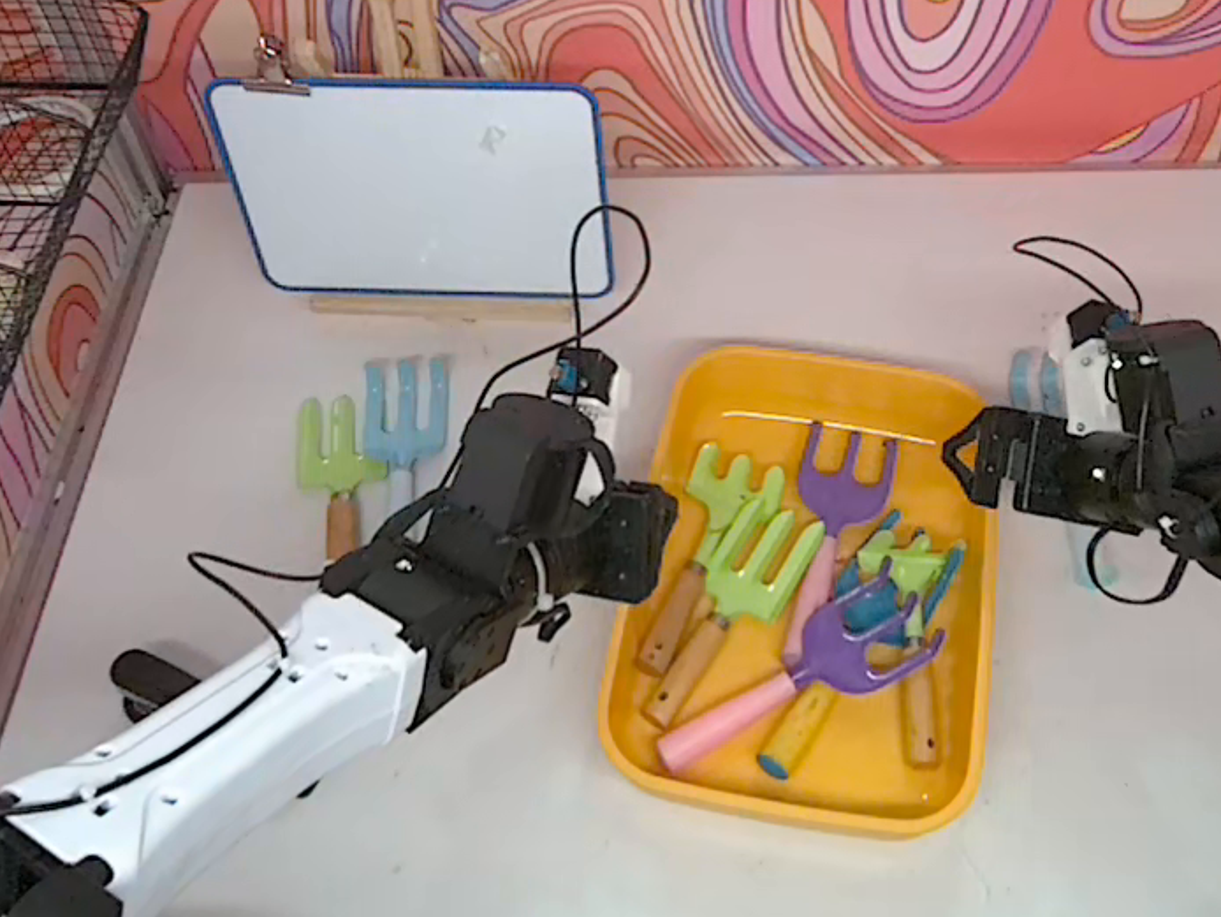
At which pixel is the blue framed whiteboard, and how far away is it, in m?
(484, 164), 0.985 m
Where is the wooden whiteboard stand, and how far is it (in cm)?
(321, 303), 109.6 cm
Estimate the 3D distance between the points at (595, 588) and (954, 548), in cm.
30.3
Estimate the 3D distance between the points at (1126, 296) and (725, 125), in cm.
48.9
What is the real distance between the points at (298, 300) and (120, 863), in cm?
70.6
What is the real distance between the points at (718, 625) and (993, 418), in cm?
24.9
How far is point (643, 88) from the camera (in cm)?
119.3
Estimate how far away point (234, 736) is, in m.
0.505
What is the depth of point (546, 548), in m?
0.706
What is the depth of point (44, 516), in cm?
105.4
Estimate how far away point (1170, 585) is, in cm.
78.5
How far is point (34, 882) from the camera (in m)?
0.446
